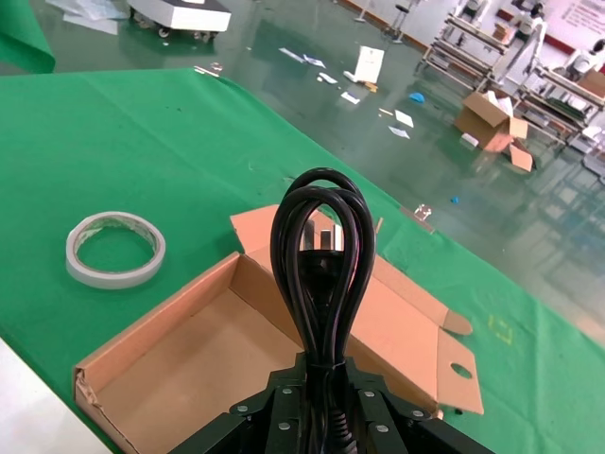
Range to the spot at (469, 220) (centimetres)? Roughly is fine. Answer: 274 centimetres.
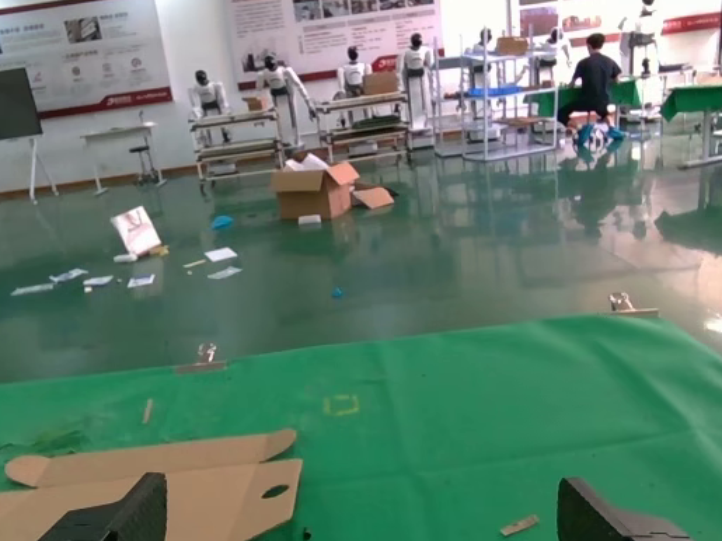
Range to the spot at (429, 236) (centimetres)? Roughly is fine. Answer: 405 centimetres.
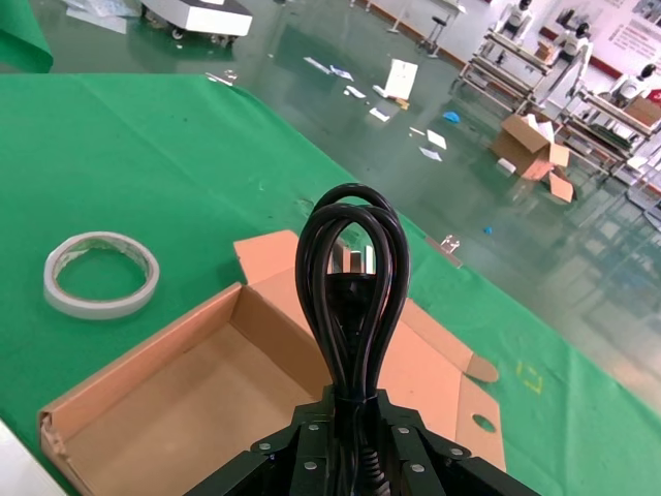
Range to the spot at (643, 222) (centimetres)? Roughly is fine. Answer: 513 centimetres.
